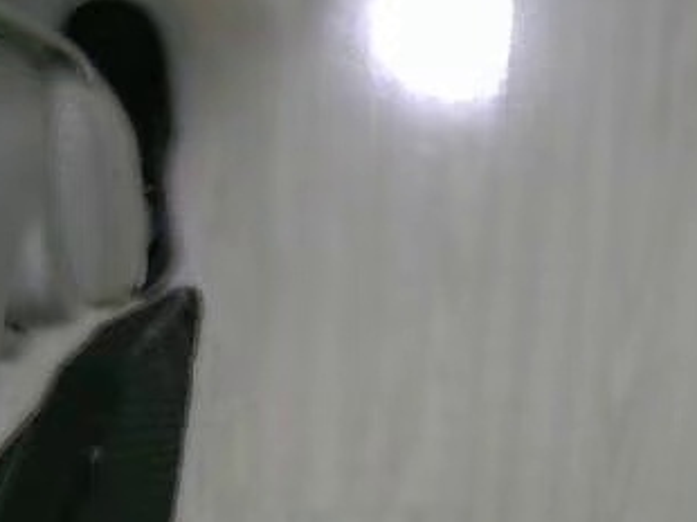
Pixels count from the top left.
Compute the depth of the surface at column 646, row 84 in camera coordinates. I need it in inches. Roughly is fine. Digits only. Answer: 23
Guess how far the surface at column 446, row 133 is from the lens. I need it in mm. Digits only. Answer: 583
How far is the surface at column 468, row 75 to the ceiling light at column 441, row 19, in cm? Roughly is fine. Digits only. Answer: 4
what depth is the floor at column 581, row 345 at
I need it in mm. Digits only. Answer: 630
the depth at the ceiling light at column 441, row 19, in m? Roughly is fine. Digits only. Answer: 0.56
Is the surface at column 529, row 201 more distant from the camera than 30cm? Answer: yep
